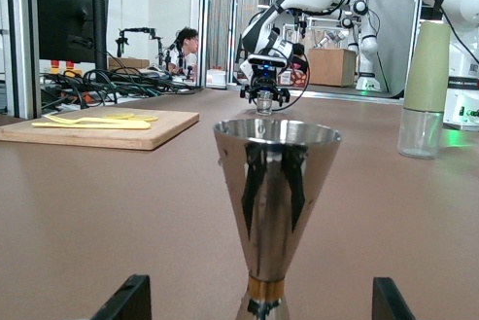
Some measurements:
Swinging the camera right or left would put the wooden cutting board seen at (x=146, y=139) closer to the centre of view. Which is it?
left

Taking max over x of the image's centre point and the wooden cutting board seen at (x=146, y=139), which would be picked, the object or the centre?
the centre

